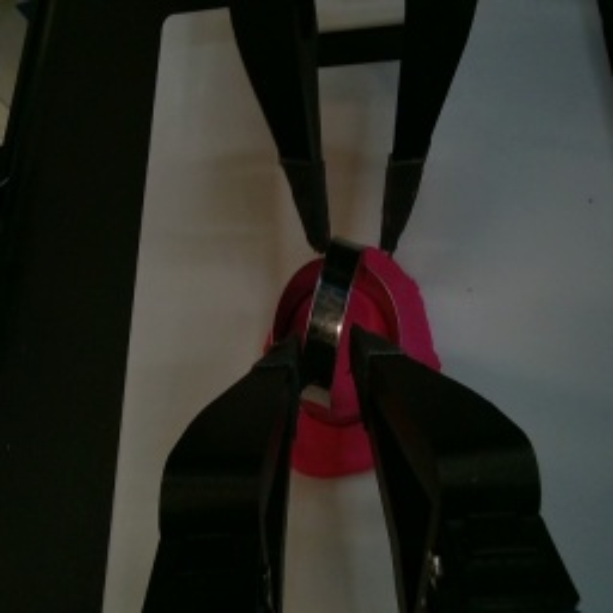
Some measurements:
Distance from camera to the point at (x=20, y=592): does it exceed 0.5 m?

no

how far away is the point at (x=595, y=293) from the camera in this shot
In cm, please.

19 cm

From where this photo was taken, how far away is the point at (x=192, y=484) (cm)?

7 cm

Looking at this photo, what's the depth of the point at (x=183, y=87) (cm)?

24 cm

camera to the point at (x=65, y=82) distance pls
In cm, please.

26 cm

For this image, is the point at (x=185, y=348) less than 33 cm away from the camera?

yes

